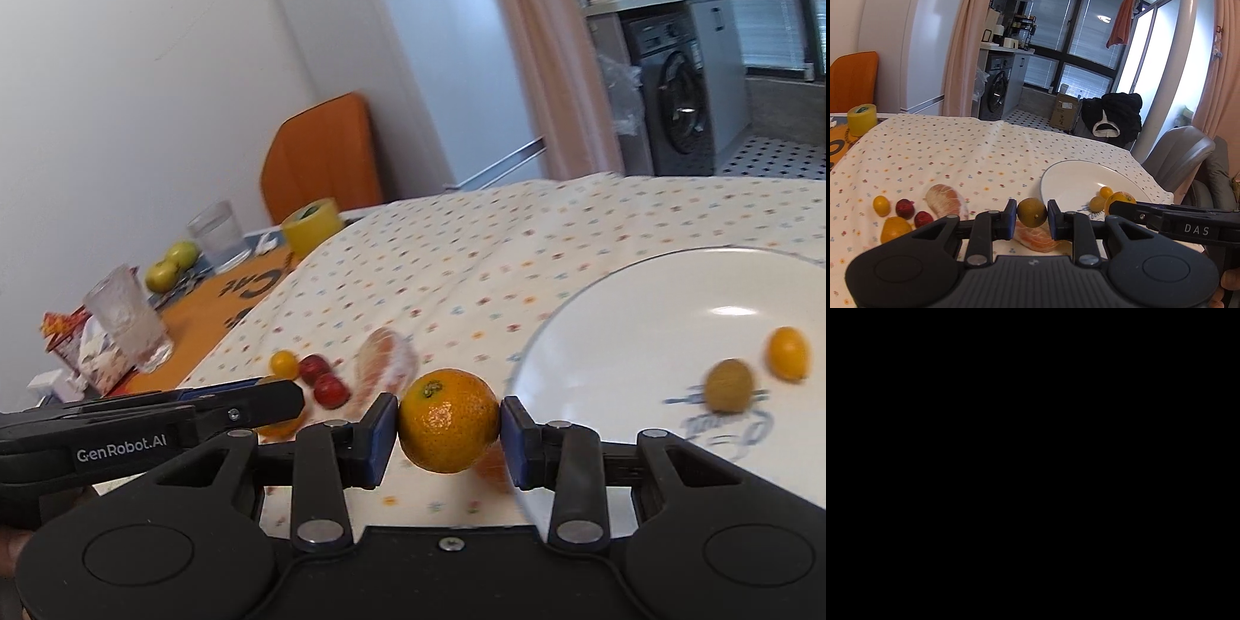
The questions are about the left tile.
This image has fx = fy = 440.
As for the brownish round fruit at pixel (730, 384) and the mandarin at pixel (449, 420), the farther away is the brownish round fruit.
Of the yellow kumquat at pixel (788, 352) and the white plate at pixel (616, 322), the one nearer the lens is the yellow kumquat.
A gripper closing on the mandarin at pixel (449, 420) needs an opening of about 3 cm.
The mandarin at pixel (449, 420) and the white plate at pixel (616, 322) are 15 cm apart.
